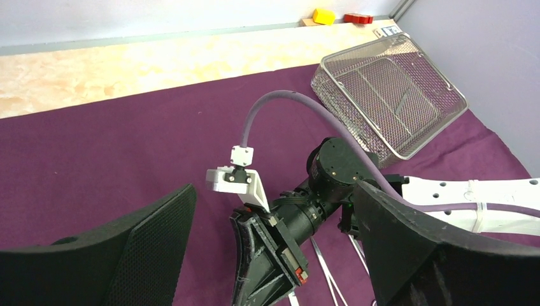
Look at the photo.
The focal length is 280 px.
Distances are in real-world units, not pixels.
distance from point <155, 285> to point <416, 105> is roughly 0.734 meters
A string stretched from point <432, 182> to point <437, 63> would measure 0.696 meters.
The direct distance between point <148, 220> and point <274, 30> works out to 0.617 meters.
